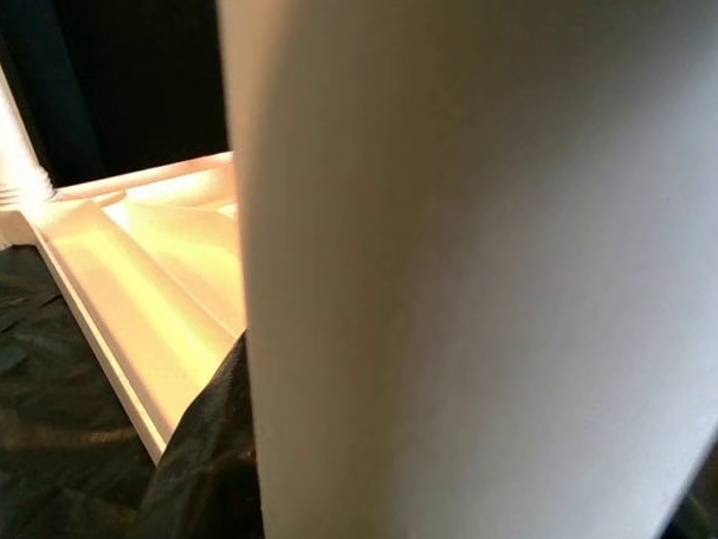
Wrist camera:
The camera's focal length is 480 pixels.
Which is closer to the camera if you compare the spot at pixel (547, 220) and the spot at pixel (94, 431)? Reply in plain English. Depth-wise, of the spot at pixel (547, 220) and the spot at pixel (94, 431), the nearer is the spot at pixel (547, 220).
How far away from the viewer does the spot at pixel (17, 282) sit? Reply in plain English. The z-distance from the camera to the spot at pixel (17, 282) is 31.5 centimeters.
the spot at pixel (467, 419) or the spot at pixel (2, 229) nearer to camera
Reply in plain English. Measured from the camera, the closer of the spot at pixel (467, 419) and the spot at pixel (2, 229) is the spot at pixel (467, 419).
the spot at pixel (76, 303) further than 45 centimeters from cam No.
